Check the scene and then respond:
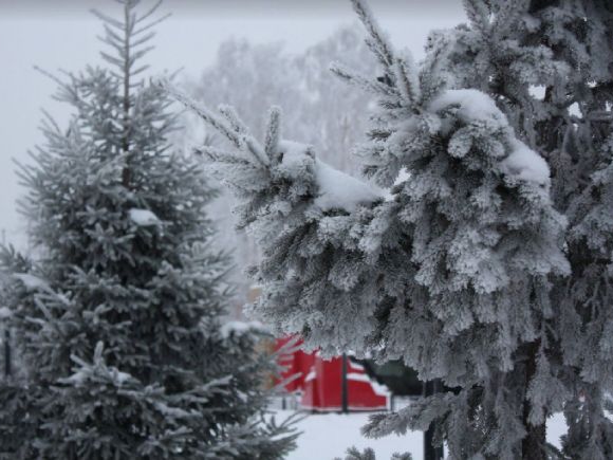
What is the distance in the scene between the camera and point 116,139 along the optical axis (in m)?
6.62

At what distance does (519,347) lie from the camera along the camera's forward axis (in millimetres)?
2610

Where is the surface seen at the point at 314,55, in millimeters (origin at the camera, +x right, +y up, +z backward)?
(313, 6968, -30594)

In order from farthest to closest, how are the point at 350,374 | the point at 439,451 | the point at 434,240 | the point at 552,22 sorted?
the point at 350,374 → the point at 439,451 → the point at 552,22 → the point at 434,240

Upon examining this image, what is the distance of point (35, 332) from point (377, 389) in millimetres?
11749

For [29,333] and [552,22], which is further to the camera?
[29,333]

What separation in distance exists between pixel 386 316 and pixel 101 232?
3.93 m

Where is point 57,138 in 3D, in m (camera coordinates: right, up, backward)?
(-2.13, 0.79, -6.49)

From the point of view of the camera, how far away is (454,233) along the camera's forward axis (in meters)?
1.97

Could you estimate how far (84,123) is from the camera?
6.69 metres

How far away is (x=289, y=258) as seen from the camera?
217 centimetres

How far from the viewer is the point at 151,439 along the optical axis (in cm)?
588

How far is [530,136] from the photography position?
2498mm

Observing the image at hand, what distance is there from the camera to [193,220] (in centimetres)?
673

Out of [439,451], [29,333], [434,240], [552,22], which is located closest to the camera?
[434,240]

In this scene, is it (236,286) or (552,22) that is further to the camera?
(236,286)

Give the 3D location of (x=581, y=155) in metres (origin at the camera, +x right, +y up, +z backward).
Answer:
(0.91, 0.25, -2.57)

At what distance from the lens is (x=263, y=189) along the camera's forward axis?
2050 mm

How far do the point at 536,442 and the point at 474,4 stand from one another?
1.45 m

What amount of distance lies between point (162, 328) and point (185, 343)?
11.3 inches

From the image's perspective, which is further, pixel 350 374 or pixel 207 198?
pixel 350 374

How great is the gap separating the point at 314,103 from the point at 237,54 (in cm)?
390

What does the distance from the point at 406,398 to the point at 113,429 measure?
39.6 feet
